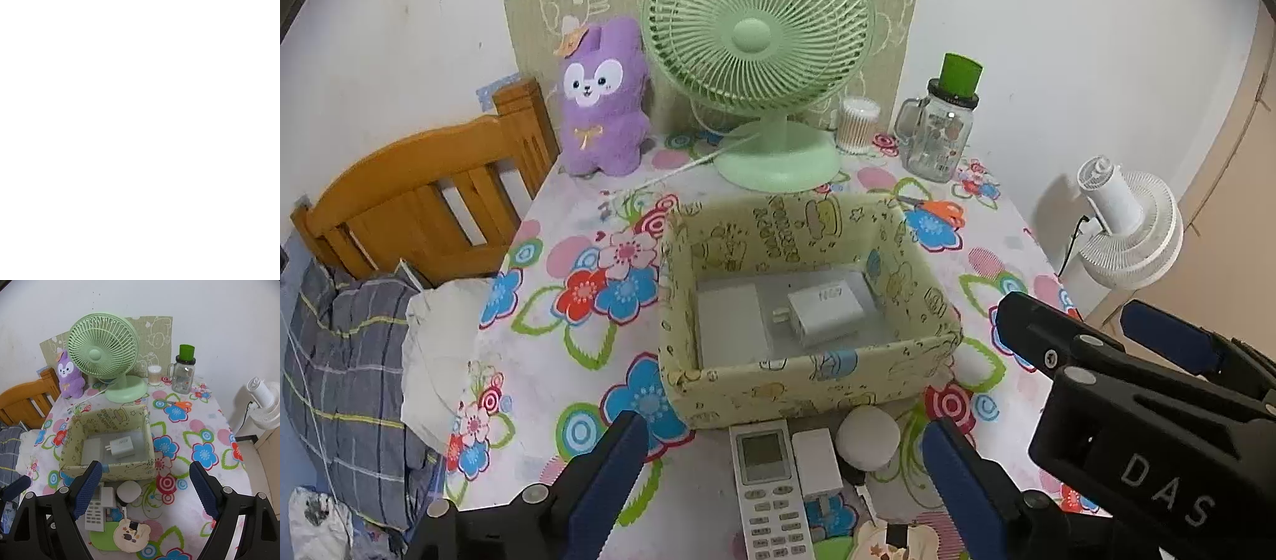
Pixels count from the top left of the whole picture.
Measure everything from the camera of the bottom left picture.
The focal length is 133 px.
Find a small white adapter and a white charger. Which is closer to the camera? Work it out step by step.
Small white adapter: at (109, 496), depth ≈ 24.5 cm
White charger: at (122, 445), depth ≈ 32.1 cm
Comparison: 24.5 < 32.1
Closer to the camera: small white adapter
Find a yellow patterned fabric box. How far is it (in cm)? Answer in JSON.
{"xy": [125, 469], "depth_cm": 23.0}
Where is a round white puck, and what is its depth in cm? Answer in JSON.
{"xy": [129, 492], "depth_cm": 26.5}
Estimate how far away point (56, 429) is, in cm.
41.8
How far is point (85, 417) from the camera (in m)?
0.320
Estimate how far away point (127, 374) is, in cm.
57.8
